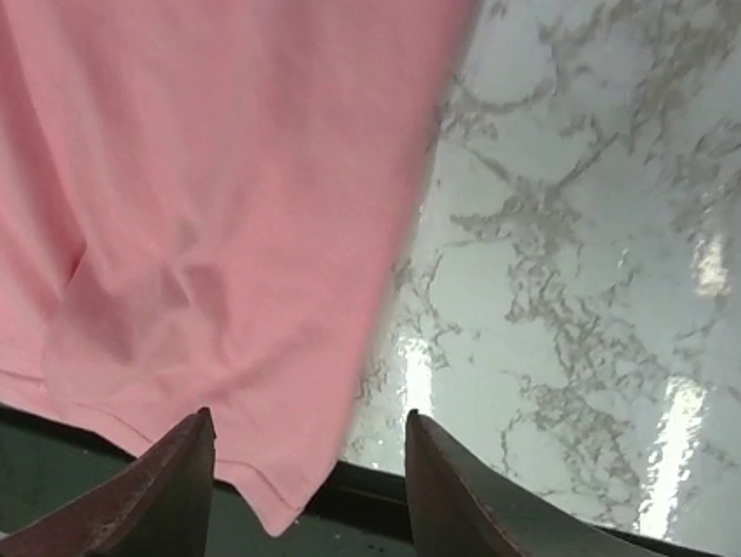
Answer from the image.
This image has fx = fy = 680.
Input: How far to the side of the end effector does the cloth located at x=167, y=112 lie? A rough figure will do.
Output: left by 0.04 metres
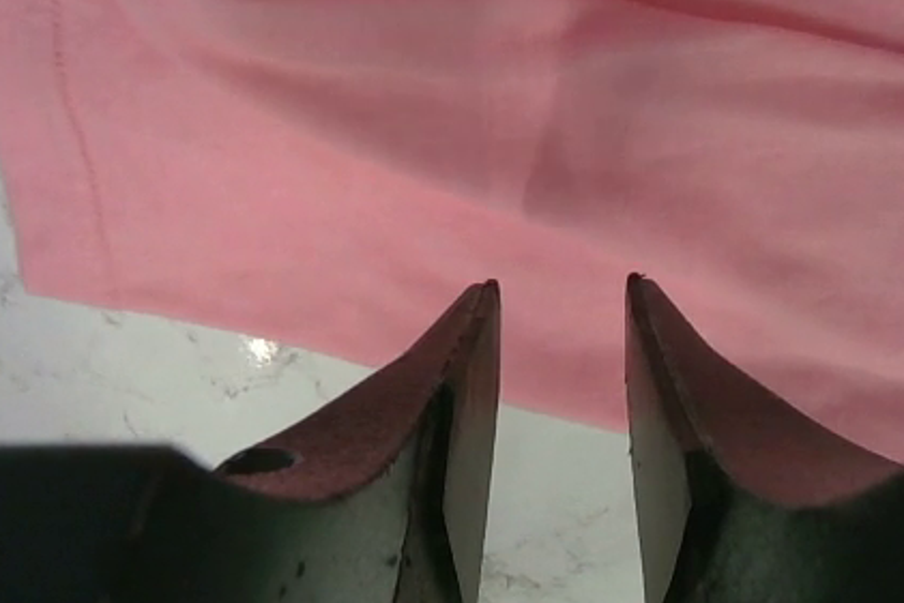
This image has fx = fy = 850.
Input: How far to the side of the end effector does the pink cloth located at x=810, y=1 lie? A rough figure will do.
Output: right by 0.04 metres
